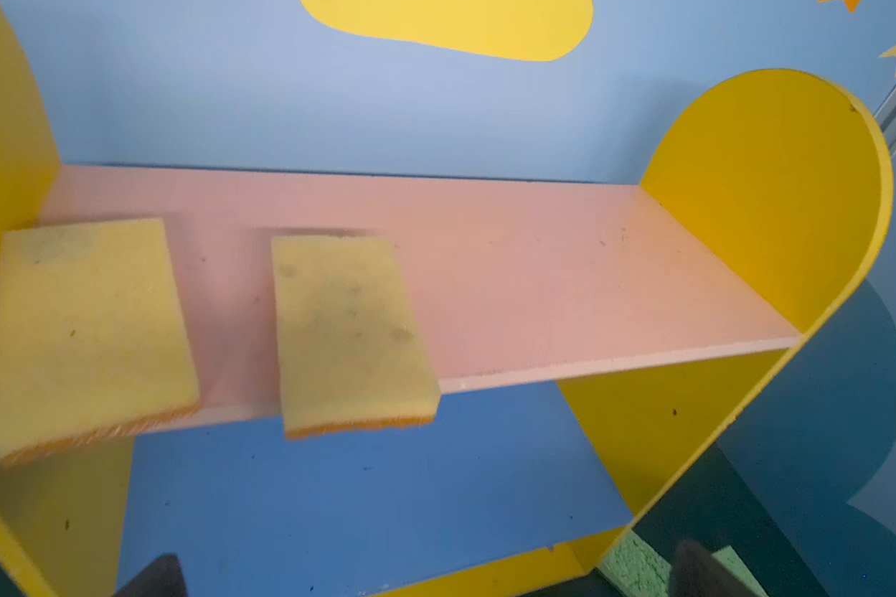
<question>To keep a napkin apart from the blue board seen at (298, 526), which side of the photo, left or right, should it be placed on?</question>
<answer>Right</answer>
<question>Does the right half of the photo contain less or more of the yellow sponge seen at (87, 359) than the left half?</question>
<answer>Less</answer>
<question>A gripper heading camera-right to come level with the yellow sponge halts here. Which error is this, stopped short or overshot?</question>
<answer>Overshot</answer>
